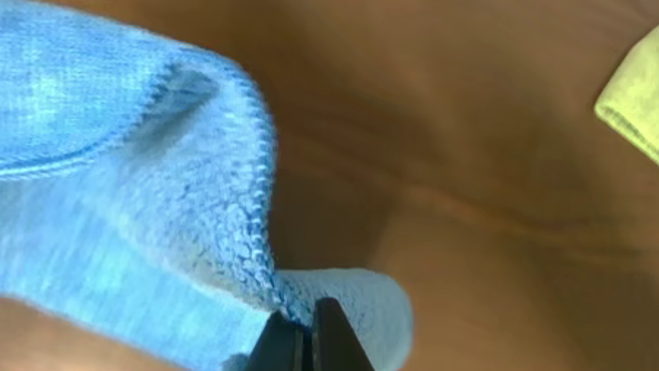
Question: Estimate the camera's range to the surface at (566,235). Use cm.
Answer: Approx. 37.6 cm.

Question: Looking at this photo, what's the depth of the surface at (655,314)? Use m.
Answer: Approx. 0.372 m.

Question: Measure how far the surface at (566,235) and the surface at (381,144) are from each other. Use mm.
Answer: Approx. 157 mm.

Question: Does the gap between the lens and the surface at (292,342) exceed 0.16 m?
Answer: No.

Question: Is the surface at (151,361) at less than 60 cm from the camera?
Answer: Yes.

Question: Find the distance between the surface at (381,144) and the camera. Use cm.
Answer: Approx. 36.8 cm.

